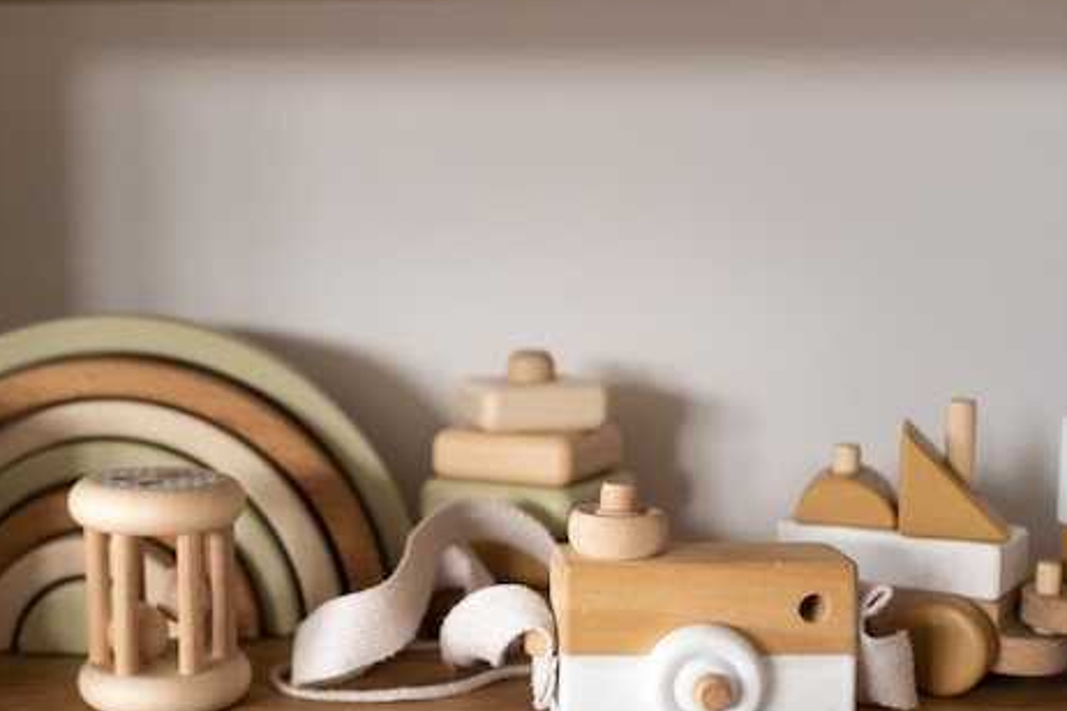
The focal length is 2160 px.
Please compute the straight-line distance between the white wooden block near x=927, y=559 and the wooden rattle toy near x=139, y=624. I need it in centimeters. 27.1 centimeters
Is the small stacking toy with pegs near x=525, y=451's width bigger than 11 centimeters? nope
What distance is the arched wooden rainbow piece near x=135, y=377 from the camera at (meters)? 0.795 meters
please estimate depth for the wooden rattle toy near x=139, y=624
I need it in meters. 0.713 meters
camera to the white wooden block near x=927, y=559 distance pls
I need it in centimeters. 74.4 centimeters
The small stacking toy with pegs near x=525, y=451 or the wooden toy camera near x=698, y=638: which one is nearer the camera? the wooden toy camera
